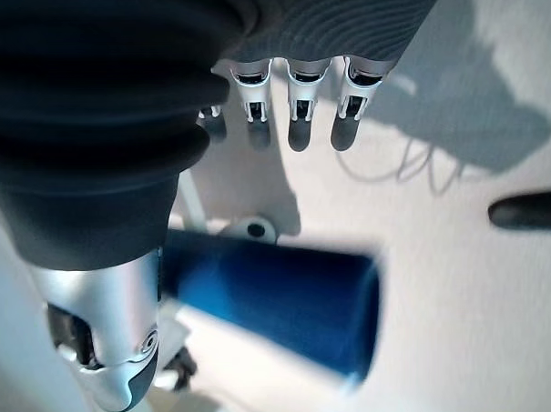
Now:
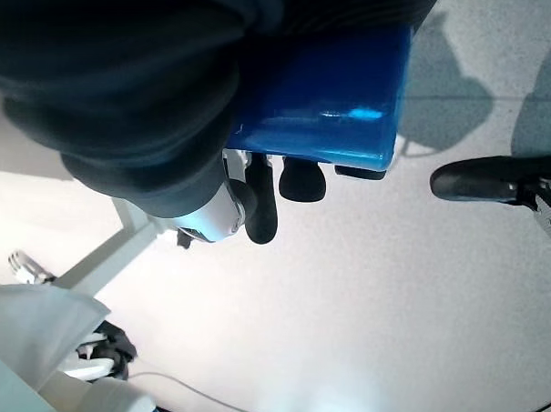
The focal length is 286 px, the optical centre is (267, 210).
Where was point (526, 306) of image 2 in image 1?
out of view
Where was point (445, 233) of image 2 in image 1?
[510, 266]
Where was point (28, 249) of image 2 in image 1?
hidden
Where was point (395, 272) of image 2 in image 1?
[457, 305]
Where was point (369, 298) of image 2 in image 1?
[429, 332]
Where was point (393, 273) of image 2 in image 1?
[455, 306]
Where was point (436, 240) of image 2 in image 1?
[500, 273]
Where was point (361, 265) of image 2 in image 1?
[418, 296]
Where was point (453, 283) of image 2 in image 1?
[523, 319]
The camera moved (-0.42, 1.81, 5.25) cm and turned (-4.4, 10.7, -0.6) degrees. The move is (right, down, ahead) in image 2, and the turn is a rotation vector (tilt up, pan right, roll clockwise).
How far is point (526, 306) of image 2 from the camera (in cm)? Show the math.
Match in image 1: out of view, so can't triangulate
Estimated depth ≈ 58.3 cm
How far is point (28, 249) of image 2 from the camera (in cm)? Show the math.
Match in image 1: hidden, so can't triangulate
Estimated depth ≈ 103.0 cm
